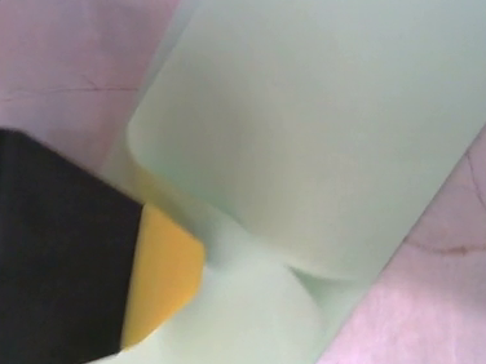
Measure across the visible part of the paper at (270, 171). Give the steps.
True size ≈ 9.3 cm
Edge pixels: (147, 85), (389, 256)
Size in pixels = sqrt((389 - 147)^2 + (256 - 85)^2) = 296 px
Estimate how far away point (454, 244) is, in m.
0.134
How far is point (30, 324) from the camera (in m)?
0.110
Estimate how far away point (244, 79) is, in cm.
15.4
